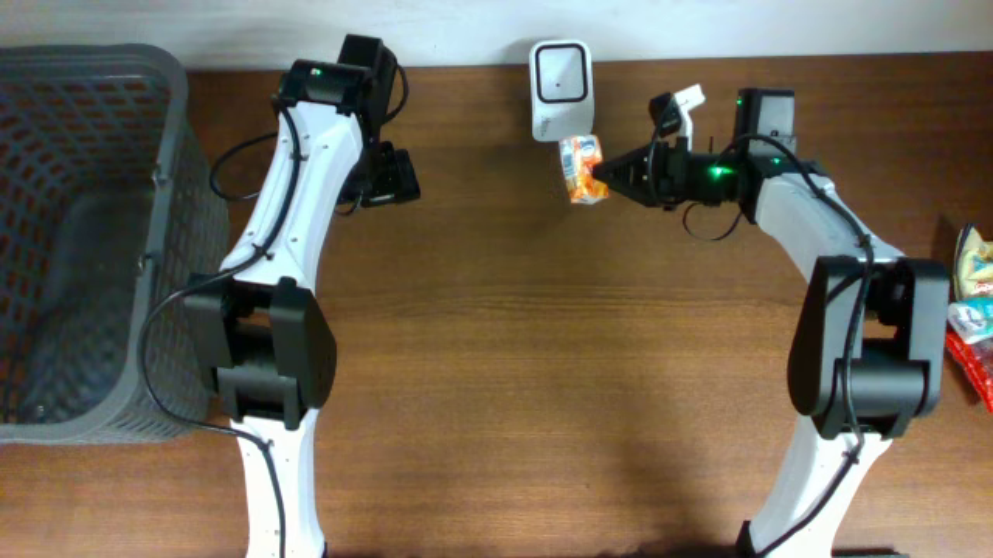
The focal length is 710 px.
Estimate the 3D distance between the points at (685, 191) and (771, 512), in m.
0.336
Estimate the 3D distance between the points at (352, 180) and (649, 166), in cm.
33.5
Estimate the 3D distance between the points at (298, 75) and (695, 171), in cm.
43.5
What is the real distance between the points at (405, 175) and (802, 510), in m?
0.538
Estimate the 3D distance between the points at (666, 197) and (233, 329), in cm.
47.3
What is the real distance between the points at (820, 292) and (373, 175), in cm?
46.0
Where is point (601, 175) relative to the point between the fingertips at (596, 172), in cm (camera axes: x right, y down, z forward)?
0.5, 0.4, -0.5
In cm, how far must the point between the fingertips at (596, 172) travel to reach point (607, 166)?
1.5
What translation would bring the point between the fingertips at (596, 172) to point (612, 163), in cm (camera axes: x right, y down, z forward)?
1.7, -1.0, -0.8
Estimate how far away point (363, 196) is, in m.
0.793
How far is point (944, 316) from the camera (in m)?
0.519
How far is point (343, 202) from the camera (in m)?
0.787
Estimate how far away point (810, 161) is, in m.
0.723
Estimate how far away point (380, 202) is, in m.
0.812
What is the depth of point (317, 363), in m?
0.559
